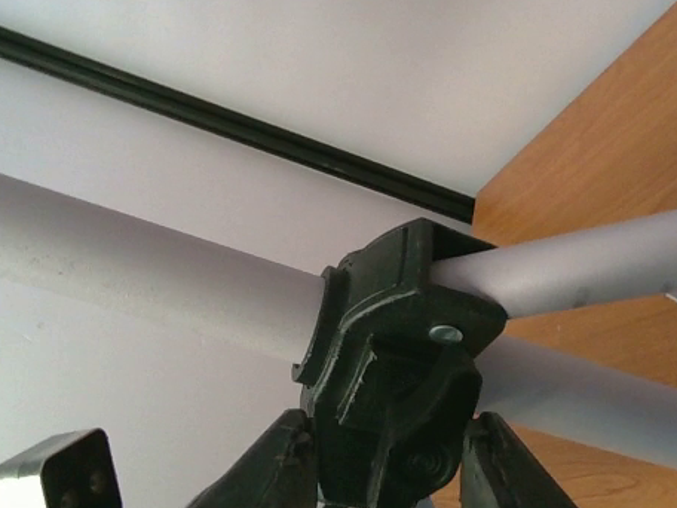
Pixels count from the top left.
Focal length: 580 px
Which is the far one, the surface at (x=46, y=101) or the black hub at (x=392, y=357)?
The surface at (x=46, y=101) is further.
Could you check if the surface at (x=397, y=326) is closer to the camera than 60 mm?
no
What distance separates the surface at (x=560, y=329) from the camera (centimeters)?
Close to 47.1 cm.
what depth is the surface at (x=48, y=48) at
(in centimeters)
That's 75.1 cm.
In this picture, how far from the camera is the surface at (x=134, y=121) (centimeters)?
Somewhere near 77.2 cm.
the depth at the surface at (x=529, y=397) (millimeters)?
It's 120 mm away.
